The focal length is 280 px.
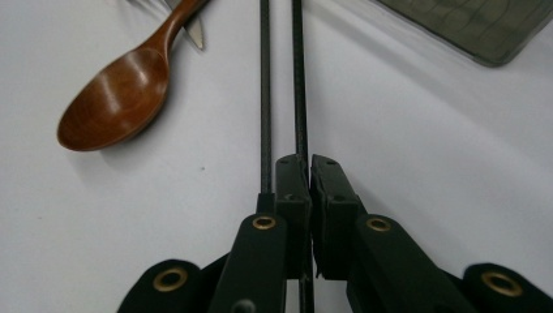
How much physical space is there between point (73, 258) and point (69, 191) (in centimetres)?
3.2

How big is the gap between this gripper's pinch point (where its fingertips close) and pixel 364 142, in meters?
0.040

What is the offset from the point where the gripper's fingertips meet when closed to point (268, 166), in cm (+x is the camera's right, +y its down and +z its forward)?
(-1.3, -0.2, 1.8)

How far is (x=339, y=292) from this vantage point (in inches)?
3.51

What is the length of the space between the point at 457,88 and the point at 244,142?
11.1cm

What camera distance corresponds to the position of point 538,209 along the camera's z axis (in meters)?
0.119

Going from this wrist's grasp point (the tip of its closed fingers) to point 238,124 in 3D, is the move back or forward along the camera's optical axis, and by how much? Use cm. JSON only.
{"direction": "forward", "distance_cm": 2.8}

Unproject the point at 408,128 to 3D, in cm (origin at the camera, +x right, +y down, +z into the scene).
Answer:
(6.3, -1.3, 13.5)

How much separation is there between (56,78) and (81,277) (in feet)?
0.380

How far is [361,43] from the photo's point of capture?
0.156 m

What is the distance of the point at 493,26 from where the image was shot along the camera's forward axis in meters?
0.139

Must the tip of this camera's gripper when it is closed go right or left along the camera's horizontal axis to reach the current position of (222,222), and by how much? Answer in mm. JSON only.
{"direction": "left", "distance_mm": 32}

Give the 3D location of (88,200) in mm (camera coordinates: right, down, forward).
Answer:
(-87, 20, 131)

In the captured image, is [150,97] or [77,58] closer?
[150,97]

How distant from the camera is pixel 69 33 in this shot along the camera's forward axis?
0.585ft

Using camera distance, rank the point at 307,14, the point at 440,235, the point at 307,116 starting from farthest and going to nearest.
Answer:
the point at 307,14, the point at 307,116, the point at 440,235

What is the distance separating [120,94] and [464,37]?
181 millimetres

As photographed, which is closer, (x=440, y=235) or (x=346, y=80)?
(x=440, y=235)

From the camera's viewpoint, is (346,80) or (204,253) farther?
(346,80)

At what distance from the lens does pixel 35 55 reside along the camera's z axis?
0.567 ft

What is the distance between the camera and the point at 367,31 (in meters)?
0.159

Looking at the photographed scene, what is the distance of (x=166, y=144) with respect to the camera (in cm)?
14.0

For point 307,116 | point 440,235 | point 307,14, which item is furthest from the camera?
point 307,14

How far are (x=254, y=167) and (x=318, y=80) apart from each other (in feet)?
0.189

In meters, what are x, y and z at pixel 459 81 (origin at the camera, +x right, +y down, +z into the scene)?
(0.094, -0.039, 0.145)

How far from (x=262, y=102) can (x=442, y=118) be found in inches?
3.49

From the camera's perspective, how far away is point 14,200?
134 millimetres
